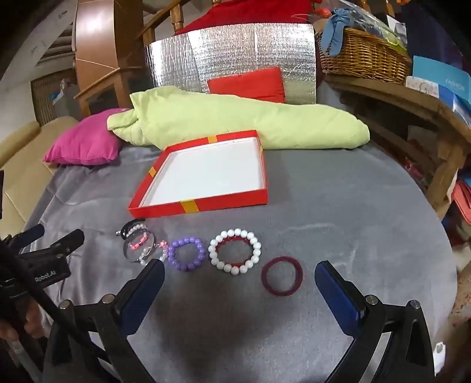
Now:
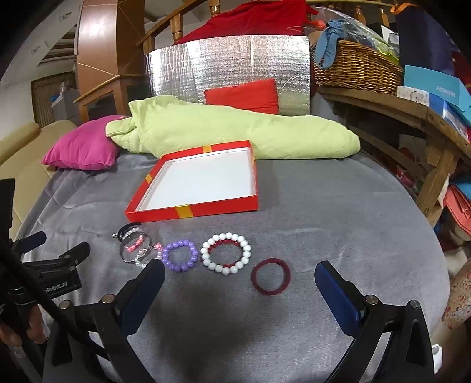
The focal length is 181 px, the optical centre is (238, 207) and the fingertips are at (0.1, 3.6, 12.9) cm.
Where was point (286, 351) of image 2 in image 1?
[296, 353]
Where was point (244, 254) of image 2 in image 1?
[254, 252]
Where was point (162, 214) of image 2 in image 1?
[167, 209]
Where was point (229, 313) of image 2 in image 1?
[237, 314]
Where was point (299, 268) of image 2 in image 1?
[311, 267]
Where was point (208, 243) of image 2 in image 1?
[216, 240]
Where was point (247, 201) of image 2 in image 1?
[255, 194]
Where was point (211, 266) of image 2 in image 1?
[219, 266]
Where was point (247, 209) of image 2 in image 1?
[255, 203]
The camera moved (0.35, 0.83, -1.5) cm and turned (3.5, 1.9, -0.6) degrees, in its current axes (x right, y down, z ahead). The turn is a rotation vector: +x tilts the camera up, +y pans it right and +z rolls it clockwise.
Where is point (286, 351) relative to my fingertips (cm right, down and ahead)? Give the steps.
In image 1: (296, 353)
Lens distortion: too large to triangulate
Depth by eye ≈ 13.7 cm
Right of the camera ≈ 4.9 cm
Down from the camera ≈ 14.7 cm
From the fingertips = (right, down, depth) - fingertips = (4.9, 14.7, 13.7) - (0.1, 3.6, 12.9) = (4.8, 11.1, 0.8) cm
Between the fingers? no
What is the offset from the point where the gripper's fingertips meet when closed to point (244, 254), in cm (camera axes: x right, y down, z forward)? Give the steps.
In image 1: (254, 252)
Lens distortion: small
With the camera's turn undone = (254, 252) rotated by (-3.5, -1.9, 0.6) degrees = (248, 264)
Disparity in y = 264 - 254 = 10 px
Pixels from centre = 264 - 207 = 57 px
Depth = (focal length * move down - pixels from centre * move ahead) / disparity = (181 * 0.83 - 57 * (-1.5)) / 10 = (150.23 - (-85.5)) / 10 = 235.73 / 10 = 23.6 cm
Right of the camera = (x - centre x) * depth / focal length = (244 - 238) * 23.6 / 181 = 0.8 cm
Down from the camera = (y - centre y) * depth / focal length = (254 - 207) * 23.6 / 181 = 6.1 cm
From the fingertips = (right, down, depth) - fingertips = (0.8, 6.1, 23.6) - (0.1, 3.6, 12.9) = (0.7, 2.5, 10.7) cm
Between the fingers? no
